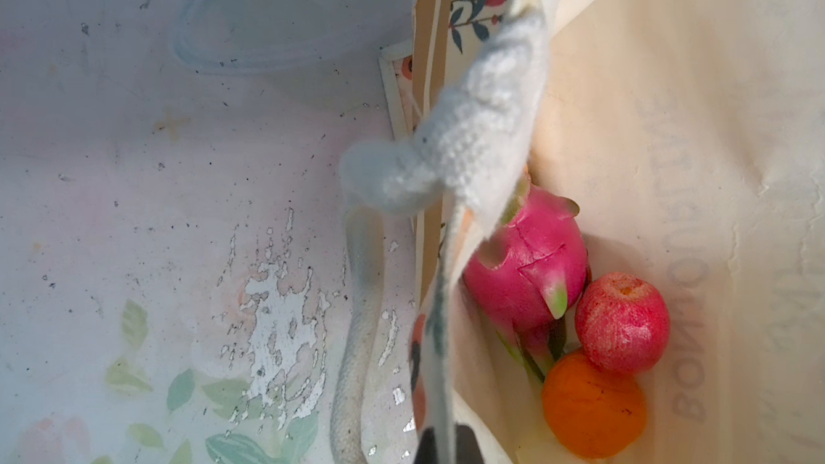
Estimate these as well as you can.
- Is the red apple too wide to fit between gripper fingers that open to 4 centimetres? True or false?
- true
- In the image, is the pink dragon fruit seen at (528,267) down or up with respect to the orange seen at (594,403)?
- up
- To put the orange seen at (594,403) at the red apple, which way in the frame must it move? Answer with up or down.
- up
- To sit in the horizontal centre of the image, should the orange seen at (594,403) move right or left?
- left
